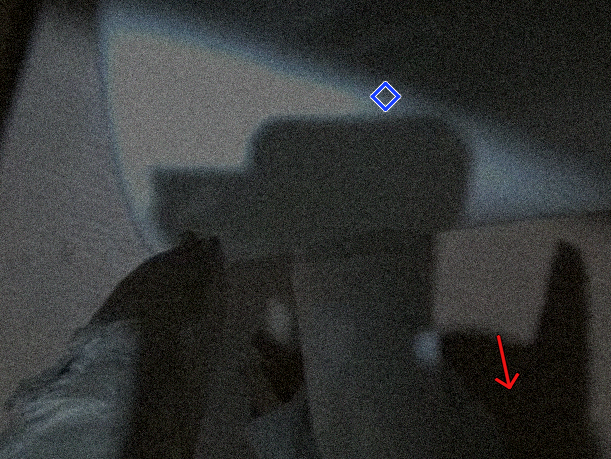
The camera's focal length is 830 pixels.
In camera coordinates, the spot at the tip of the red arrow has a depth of 25.2 cm.
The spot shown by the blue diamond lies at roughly 18.1 cm from the camera.
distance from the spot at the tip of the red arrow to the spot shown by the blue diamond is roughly 11.5 cm
